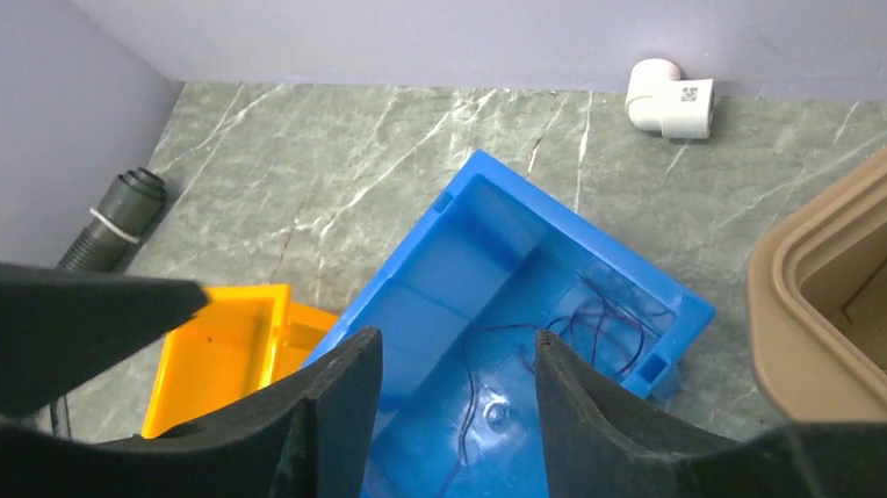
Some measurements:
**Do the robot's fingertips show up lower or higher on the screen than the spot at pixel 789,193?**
Lower.

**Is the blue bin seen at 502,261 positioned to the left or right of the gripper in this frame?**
Right.

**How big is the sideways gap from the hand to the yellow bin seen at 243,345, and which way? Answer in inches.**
Left: 8.0 inches.

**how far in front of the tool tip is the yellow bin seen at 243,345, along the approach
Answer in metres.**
0.160 metres.

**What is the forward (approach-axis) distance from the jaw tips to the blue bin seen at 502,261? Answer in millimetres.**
154 millimetres.

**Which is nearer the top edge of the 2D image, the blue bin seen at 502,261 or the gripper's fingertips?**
The blue bin seen at 502,261.

